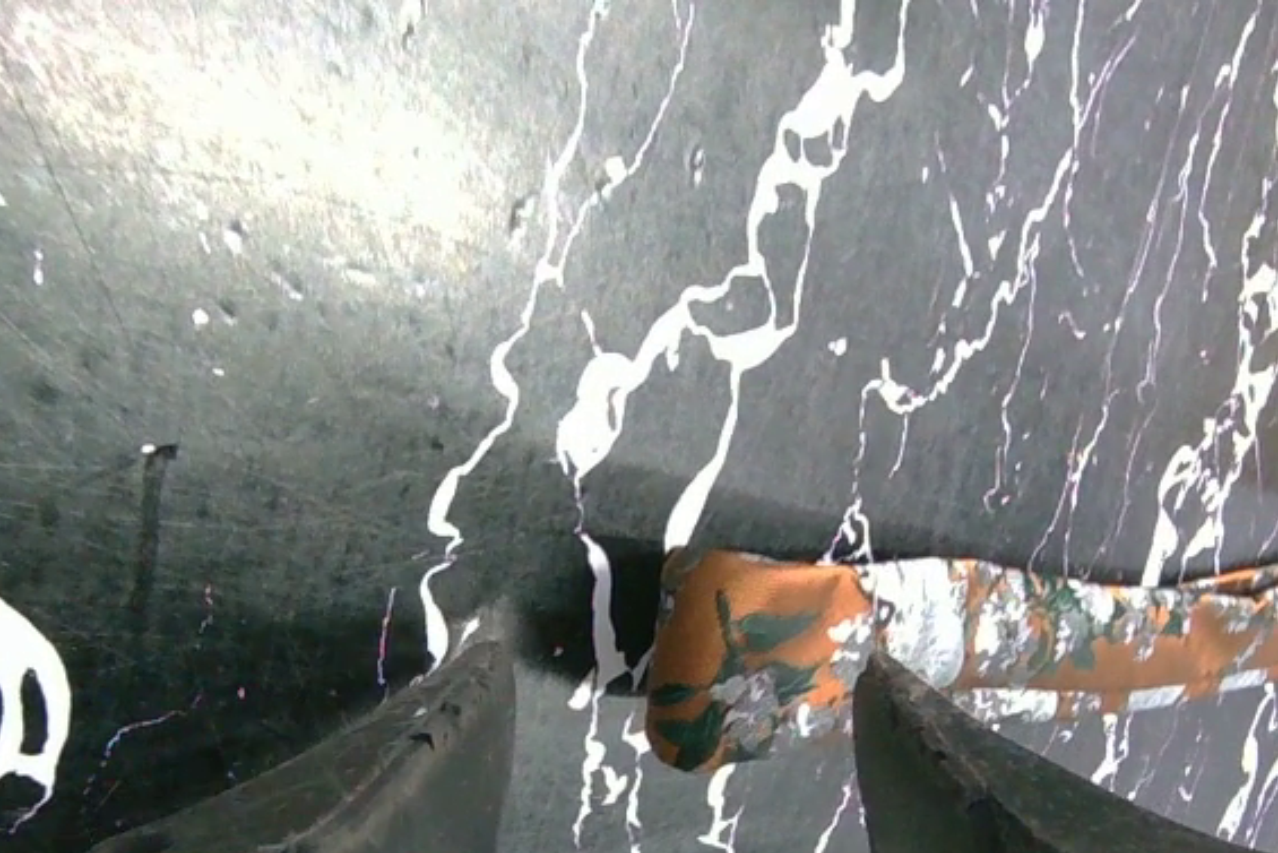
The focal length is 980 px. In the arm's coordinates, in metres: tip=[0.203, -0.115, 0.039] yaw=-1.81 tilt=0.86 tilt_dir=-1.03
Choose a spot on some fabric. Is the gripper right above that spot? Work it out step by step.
Fabric: pixel (774, 627)
Going straight down, the gripper lands at: (644, 650)
Error right in the image ~ 0.019 m
Error up in the image ~ 0.003 m
Image right, in the arm's axes = (cos(yaw), sin(yaw)) = (cos(-1.81), sin(-1.81)) = (-0.237, -0.972)
Image up, in the arm's axes = (-sin(yaw), cos(yaw)) = (0.972, -0.237)
Move = error right * image right + error up * image up = 0.019 * (-0.237, -0.972) + 0.003 * (0.972, -0.237) = (-0.002, -0.019) m
New position = tip + move = (0.203, -0.115) + (-0.002, -0.019) = (0.201, -0.134) m
Distance to move = sqrt((-0.002)**2 + (-0.019)**2) = 0.019 m
Lined up (within 0.02 m)? 0.019 < 0.02, so yes
